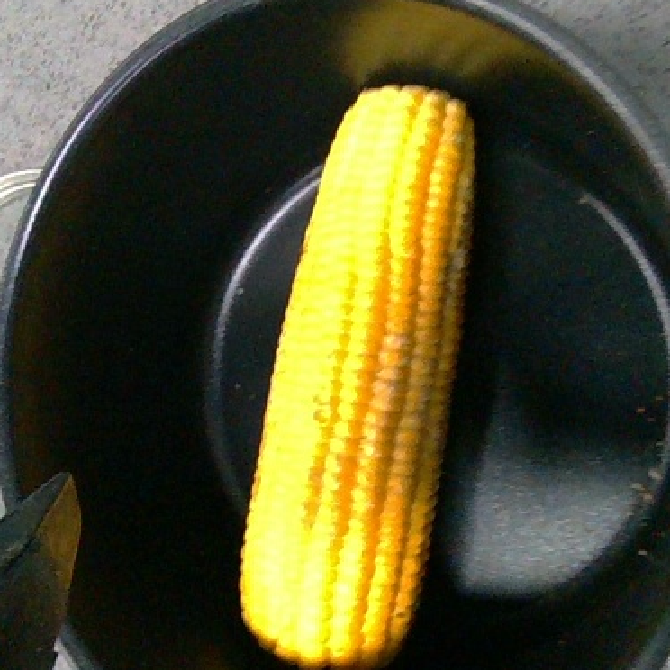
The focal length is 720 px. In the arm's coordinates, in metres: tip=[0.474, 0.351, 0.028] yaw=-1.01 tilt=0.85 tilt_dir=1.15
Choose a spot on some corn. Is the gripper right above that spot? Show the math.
Corn: at (334, 555)
Spot straight below the gripper: (546, 469)
Error right in the image ≈ -0.042 m
Error up in the image ≈ -0.021 m
Image right, in the arm's axes = (cos(yaw), sin(yaw)) = (cos(-1.01), sin(-1.01)) = (0.532, -0.847)
Image up, in the arm's axes = (-sin(yaw), cos(yaw)) = (0.847, 0.532)
Move = error right × image right + error up × image up = -0.042 × (0.532, -0.847) + (-0.021) × (0.847, 0.532) = (-0.040, 0.024) m
Goal = tip + move = (0.474, 0.351) + (-0.040, 0.024) = (0.434, 0.375) m
Distance to move = √((-0.040)² + 0.024²) = 0.047 m
Lined up (within 0.02 m)? 0.047 ≥ 0.02, so no
